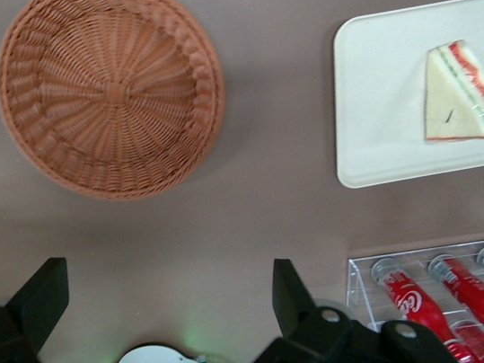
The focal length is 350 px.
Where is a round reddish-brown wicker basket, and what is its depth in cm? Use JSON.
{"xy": [111, 86], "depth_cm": 49.1}
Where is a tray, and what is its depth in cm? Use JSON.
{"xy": [381, 48], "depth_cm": 49.7}
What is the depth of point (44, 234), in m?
0.58
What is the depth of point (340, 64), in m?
0.50
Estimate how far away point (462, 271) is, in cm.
59.1
